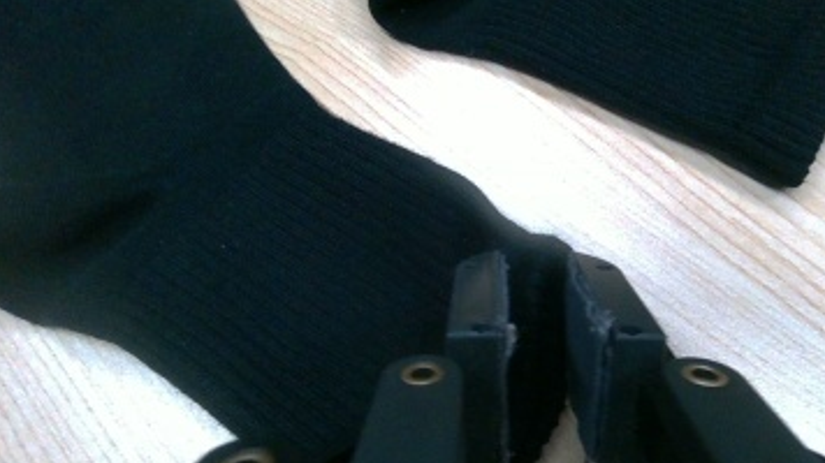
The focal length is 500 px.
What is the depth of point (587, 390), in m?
0.080
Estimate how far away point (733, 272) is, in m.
0.117
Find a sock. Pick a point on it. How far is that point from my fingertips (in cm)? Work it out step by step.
Where the fingertips would meet: pixel (522, 313), depth ≈ 11.2 cm
Sock: pixel (230, 234), depth ≈ 10.7 cm
Forward = object depth − fingertip depth = 10.7 − 11.2 = -0.5 cm
Right of the fingertips ≈ -6.3 cm
Down from the fingertips ≈ -1.7 cm
Distance = √(forward² + right² + down²) = √((-0.5)² + (-6.3)² + (-1.7)²) = 6.5 cm
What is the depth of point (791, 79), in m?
0.132
